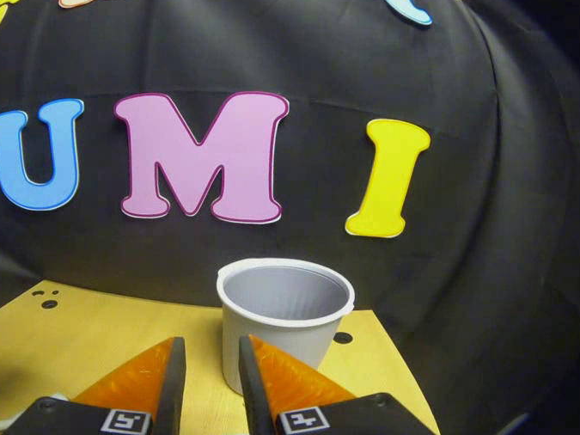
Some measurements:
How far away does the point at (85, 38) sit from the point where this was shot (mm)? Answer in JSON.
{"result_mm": 352}
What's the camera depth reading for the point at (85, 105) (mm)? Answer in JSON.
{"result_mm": 426}
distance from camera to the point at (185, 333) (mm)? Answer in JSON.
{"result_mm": 576}
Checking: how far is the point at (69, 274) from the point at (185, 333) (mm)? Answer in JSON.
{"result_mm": 437}
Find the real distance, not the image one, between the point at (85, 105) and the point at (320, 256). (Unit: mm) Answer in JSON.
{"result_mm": 679}
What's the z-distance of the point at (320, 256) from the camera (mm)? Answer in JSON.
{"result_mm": 672}
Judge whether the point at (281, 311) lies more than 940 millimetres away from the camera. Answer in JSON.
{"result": false}
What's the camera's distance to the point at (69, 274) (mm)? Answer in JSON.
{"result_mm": 620}
